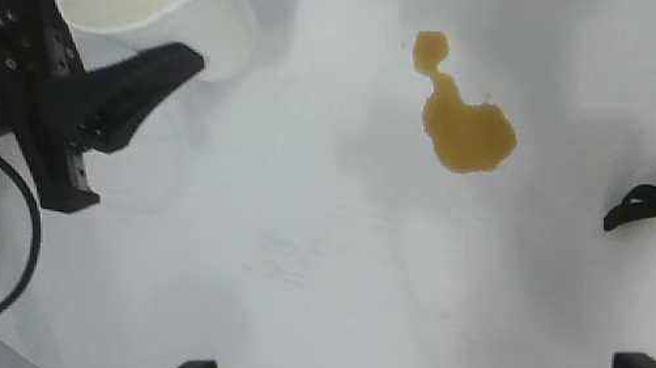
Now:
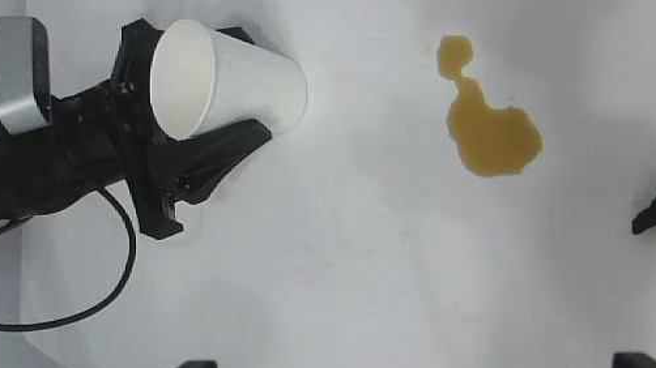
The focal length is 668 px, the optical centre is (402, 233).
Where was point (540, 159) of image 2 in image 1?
[514, 156]
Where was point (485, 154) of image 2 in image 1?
[460, 151]
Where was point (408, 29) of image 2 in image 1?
[384, 24]
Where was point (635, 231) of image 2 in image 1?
[606, 228]
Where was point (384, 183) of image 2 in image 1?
[360, 178]
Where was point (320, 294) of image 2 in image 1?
[295, 289]
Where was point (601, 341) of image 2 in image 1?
[573, 337]
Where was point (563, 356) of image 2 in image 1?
[535, 352]
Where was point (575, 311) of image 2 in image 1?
[547, 307]
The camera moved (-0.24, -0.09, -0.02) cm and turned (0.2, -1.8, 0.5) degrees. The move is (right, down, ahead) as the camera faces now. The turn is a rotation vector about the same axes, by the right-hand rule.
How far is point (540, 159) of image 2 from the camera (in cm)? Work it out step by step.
In image 1: (514, 156)
Lens distortion: small
Corrected for the turn = (514, 156) rotated by (-0.2, 1.8, -0.5) degrees = (535, 157)
Shift in x = 535 - 540 = -5 px, too small to triangulate
Estimated depth ≈ 34.6 cm
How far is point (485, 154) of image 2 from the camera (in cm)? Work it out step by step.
In image 1: (460, 151)
Lens distortion: small
Corrected for the turn = (460, 151) rotated by (-0.2, 1.8, -0.5) degrees = (480, 153)
Shift in x = 480 - 485 = -5 px, too small to triangulate
Estimated depth ≈ 36.6 cm
